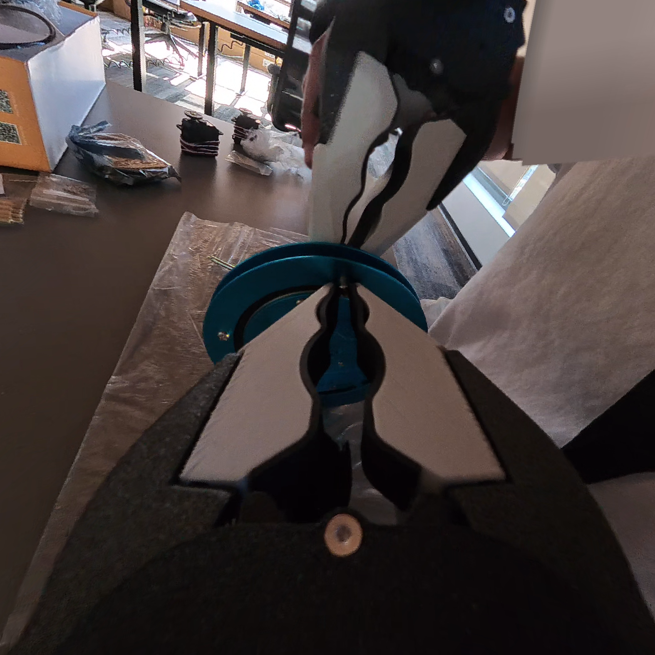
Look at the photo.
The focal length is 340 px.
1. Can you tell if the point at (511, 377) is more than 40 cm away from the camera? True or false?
False.
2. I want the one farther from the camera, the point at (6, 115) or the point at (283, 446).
point at (6, 115)
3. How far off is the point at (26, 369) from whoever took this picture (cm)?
19.5
